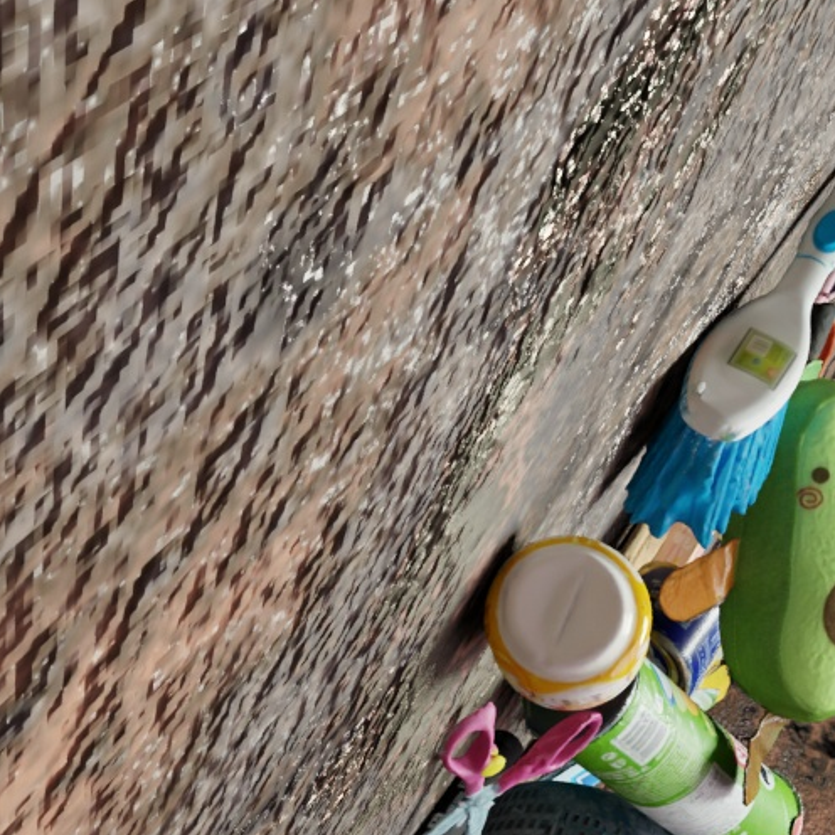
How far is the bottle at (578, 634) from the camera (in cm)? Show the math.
Opposite edges: (567, 535), (567, 711)
Physical size ≈ 7.0 cm
Apparent size = 711 - 535 = 176 px
Focal length ≈ 1540 px
Depth = focal length × physical size / apparent size = 1540 × 7.0 / 176 = 61.2 cm
